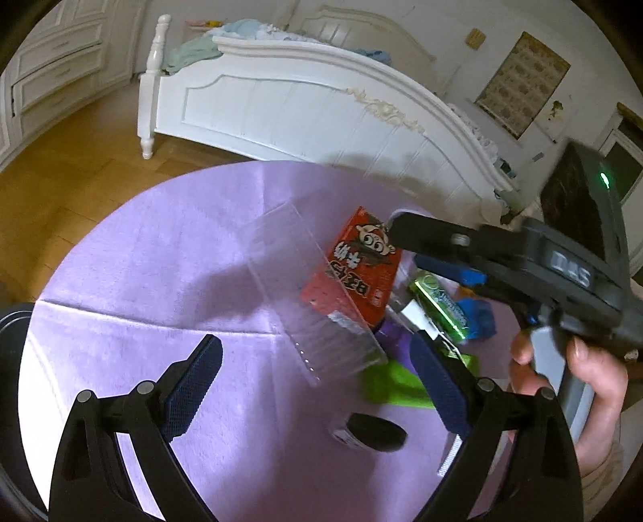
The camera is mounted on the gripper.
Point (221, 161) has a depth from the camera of 108.2 cm.
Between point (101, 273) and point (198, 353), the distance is 9.5 cm.
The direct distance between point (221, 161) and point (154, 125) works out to 40.0 cm.
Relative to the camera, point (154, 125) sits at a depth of 78.2 cm.
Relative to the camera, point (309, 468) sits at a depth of 10.8 cm.
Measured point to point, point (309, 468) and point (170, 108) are 116.7 cm apart.
